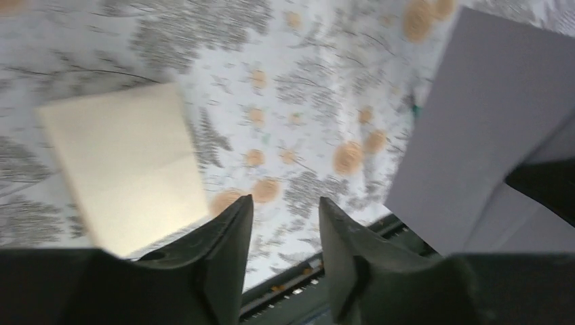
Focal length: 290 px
[INFO] est. distance the tan sheet at 122,162 to the envelope at 489,122 (cm): 27.5
[INFO] which nearer the tan sheet at 122,162 vs the spot at pixel 243,66: tan sheet at 122,162
[INFO] the envelope at 489,122 depth value (cm): 21.0
[INFO] the spot at pixel 43,117 range from camera (cm): 18.3
